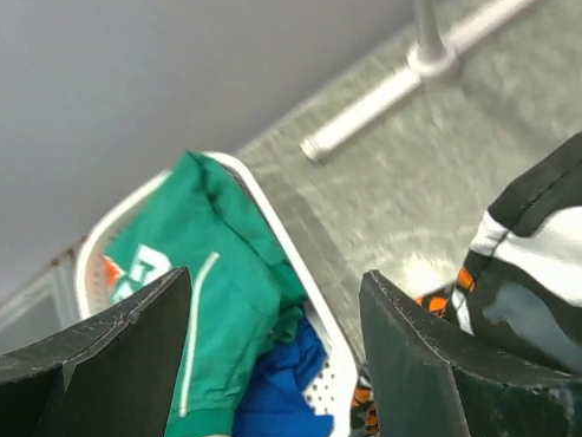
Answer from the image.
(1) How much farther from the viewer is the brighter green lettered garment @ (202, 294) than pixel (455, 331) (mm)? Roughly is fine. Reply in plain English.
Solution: The depth offset of the brighter green lettered garment @ (202, 294) relative to pixel (455, 331) is 356 millimetres.
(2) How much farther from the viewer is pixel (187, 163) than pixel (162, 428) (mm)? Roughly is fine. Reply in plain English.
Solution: The depth offset of pixel (187, 163) relative to pixel (162, 428) is 396 millimetres.
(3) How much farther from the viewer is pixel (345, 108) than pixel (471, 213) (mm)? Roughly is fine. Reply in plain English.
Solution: The depth offset of pixel (345, 108) relative to pixel (471, 213) is 117 millimetres.
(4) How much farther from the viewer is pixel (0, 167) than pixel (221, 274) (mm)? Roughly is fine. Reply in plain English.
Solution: The depth offset of pixel (0, 167) relative to pixel (221, 274) is 76 millimetres.
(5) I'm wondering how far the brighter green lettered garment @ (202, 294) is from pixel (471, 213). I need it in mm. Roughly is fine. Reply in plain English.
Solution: The real-world distance between pixel (471, 213) and the brighter green lettered garment @ (202, 294) is approximately 285 millimetres.
